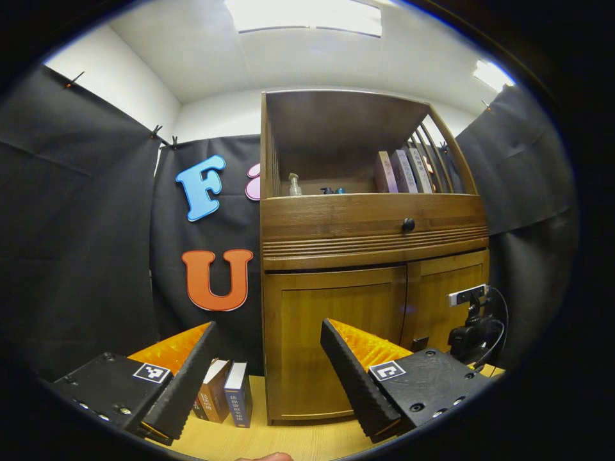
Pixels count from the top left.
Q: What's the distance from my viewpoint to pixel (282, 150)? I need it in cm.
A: 72.9
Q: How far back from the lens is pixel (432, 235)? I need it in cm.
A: 35.3
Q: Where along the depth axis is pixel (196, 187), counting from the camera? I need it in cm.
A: 77.4
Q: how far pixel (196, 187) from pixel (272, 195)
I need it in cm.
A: 51.6
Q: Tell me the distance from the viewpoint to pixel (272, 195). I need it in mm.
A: 463
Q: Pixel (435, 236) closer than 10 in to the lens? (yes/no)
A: no
